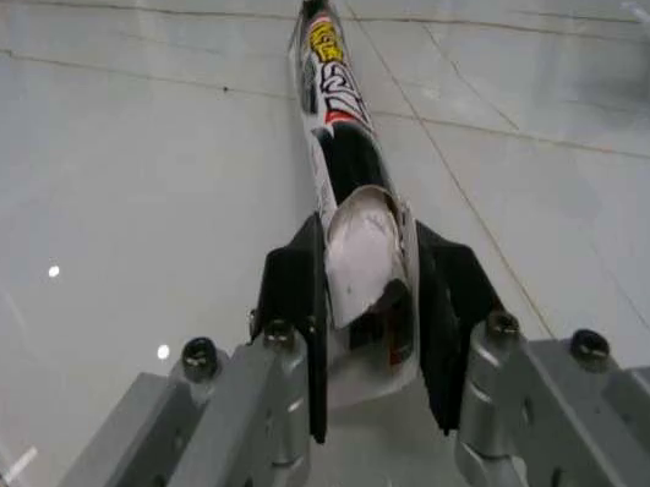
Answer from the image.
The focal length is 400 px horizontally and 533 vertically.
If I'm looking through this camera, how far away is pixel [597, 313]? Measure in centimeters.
11.1 cm
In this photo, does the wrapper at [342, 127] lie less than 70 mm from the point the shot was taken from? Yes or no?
no
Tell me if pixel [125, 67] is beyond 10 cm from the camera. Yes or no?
yes
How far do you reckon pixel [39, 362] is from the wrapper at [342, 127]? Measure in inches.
4.4 in
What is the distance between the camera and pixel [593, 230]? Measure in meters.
0.132 m
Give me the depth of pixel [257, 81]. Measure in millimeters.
218 mm
